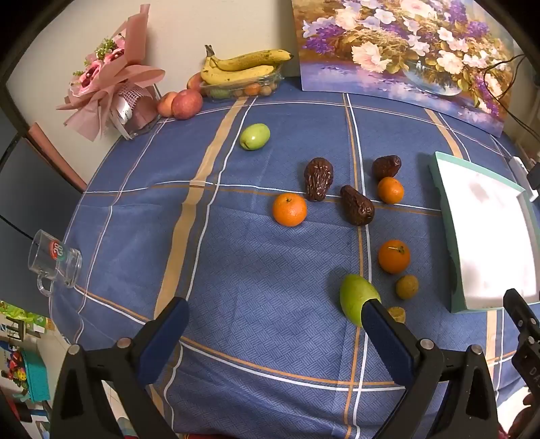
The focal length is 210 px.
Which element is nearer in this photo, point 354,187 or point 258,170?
point 354,187

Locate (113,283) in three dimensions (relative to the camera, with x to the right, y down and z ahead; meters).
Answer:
(-0.246, 0.070, 0.243)

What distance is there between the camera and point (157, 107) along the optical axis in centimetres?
39.5

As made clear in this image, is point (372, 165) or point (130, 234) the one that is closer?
point (372, 165)

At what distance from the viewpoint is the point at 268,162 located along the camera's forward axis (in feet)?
0.94

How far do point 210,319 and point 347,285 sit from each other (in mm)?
148

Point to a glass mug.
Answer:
(55, 261)

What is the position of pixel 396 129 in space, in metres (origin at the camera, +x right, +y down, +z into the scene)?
(0.219, -0.193, 0.283)

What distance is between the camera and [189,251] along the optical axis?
24.5 cm

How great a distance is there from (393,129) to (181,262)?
39.7 centimetres

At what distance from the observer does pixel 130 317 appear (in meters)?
0.22

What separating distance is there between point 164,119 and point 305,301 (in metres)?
0.53

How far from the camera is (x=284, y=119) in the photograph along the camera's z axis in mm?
326

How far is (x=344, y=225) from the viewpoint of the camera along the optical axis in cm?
23.0

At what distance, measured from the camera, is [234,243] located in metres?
0.24

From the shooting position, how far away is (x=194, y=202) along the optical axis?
10.81 inches

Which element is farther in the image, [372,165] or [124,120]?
[124,120]

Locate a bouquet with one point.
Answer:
[107,84]

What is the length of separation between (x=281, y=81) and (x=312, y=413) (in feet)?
2.03
